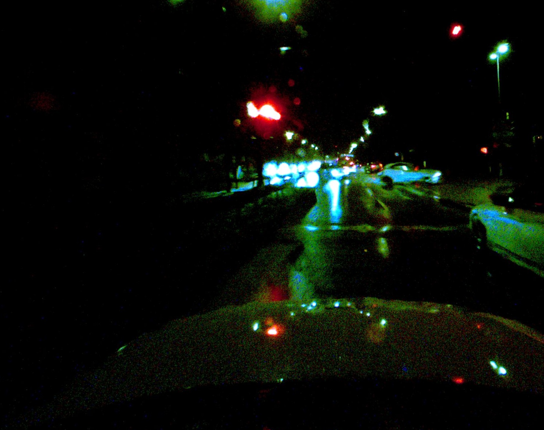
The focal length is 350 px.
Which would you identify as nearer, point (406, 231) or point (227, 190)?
point (406, 231)

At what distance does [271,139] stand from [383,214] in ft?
15.1

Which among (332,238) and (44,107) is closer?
(44,107)

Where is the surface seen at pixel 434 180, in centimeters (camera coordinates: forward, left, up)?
(2143, -1050, 213)

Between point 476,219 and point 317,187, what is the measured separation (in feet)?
55.8

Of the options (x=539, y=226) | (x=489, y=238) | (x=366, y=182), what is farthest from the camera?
(x=366, y=182)

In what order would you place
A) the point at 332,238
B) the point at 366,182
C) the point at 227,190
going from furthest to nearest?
the point at 366,182
the point at 227,190
the point at 332,238

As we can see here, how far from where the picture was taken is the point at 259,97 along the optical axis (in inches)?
479

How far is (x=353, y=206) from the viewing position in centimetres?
1279

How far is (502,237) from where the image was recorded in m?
4.71

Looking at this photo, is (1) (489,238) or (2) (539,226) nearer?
(2) (539,226)

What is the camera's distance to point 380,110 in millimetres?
57222

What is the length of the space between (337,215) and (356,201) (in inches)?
163

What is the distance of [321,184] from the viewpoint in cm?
2539

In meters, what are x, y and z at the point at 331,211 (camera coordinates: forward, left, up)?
(11.52, -1.98, 0.10)

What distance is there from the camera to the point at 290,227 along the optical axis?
29.2 feet

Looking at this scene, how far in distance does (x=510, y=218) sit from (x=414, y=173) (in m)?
18.6

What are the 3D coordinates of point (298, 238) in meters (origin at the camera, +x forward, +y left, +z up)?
(7.57, -0.58, -0.47)

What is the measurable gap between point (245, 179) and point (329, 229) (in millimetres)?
12830

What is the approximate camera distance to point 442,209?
35.7 feet

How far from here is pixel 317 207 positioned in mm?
12813

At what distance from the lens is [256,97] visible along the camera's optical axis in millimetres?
12126

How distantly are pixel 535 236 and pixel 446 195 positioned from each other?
1212 centimetres
